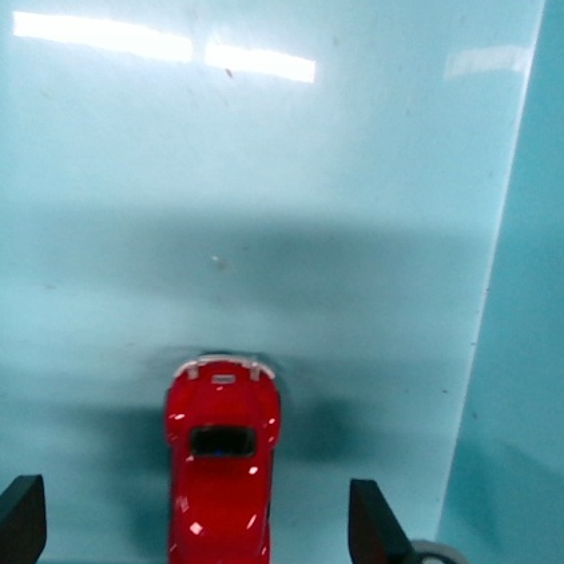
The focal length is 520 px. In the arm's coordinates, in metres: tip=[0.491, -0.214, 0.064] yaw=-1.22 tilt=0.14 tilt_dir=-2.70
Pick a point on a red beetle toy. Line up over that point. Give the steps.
Red beetle toy: at (219, 487)
Spot straight below the gripper: (204, 447)
Error right in the picture: about 0.005 m
Error up in the picture: about -0.016 m
Picture right, in the arm's axes = (cos(yaw), sin(yaw)) = (cos(-1.22), sin(-1.22)) = (0.344, -0.939)
Picture up, in the arm's axes = (-sin(yaw), cos(yaw)) = (0.939, 0.344)
Move = error right * picture right + error up * picture up = 0.005 * (0.344, -0.939) + (-0.016) * (0.939, 0.344) = (-0.013, -0.010) m
Goal = tip + move = (0.491, -0.214) + (-0.013, -0.010) = (0.478, -0.224) m
Distance to move = sqrt((-0.013)^2 + (-0.010)^2) = 0.016 m
Already lined up (within 0.02 m)? 0.016 < 0.02, so yes
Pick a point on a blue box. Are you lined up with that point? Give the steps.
Blue box: at (206, 195)
Spot straight below the gripper: (204, 447)
Error right in the picture: about 0.002 m
Error up in the picture: about 0.089 m
Picture right, in the arm's axes = (cos(yaw), sin(yaw)) = (cos(-1.22), sin(-1.22)) = (0.344, -0.939)
Picture up, in the arm's axes = (-sin(yaw), cos(yaw)) = (0.939, 0.344)
Move = error right * picture right + error up * picture up = 0.002 * (0.344, -0.939) + 0.089 * (0.939, 0.344) = (0.084, 0.029) m
Goal = tip + move = (0.491, -0.214) + (0.084, 0.029) = (0.575, -0.185) m
Distance to move = sqrt(0.084^2 + 0.029^2) = 0.089 m
Lined up (within 0.02 m)? 0.089 >= 0.02, so no
